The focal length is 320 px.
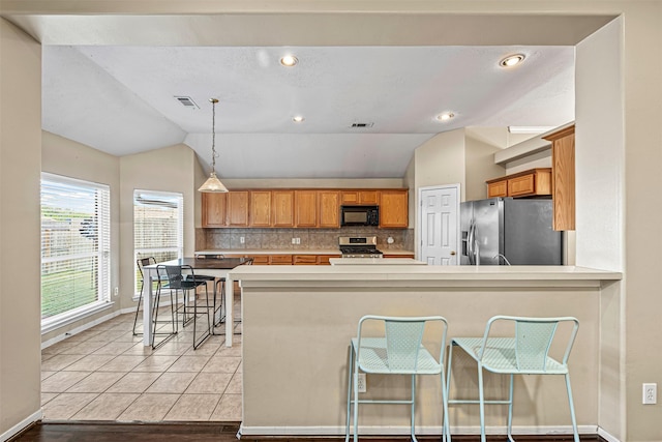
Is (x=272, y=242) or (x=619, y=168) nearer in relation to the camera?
(x=619, y=168)

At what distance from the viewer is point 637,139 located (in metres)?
1.79

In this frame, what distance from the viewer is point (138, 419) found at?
213 cm

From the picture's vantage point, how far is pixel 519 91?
342 centimetres

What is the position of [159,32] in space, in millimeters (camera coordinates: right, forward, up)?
(-1026, 1890, 1129)

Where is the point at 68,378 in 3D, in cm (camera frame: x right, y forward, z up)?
(-225, 271, -135)

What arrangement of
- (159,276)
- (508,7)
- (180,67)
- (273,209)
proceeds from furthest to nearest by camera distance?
(273,209)
(159,276)
(180,67)
(508,7)

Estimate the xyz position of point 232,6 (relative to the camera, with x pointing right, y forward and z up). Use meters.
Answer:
(-0.55, 1.75, 1.19)

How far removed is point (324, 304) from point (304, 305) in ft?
0.40

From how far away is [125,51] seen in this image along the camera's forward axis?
2.58 meters

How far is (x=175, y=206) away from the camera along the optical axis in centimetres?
529

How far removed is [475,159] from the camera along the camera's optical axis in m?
4.62

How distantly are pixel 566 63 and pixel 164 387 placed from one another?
14.8 feet

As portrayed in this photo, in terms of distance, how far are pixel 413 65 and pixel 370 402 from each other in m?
2.70

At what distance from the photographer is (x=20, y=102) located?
6.43ft

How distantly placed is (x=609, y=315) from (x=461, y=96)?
8.37 ft

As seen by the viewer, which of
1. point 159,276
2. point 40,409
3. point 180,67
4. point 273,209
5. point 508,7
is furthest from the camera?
point 273,209

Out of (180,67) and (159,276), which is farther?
(159,276)

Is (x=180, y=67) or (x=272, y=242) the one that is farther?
(x=272, y=242)

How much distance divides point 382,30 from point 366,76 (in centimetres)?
120

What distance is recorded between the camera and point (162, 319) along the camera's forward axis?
4.40 m

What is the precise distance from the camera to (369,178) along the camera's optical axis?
20.1 ft

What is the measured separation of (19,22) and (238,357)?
2984 mm
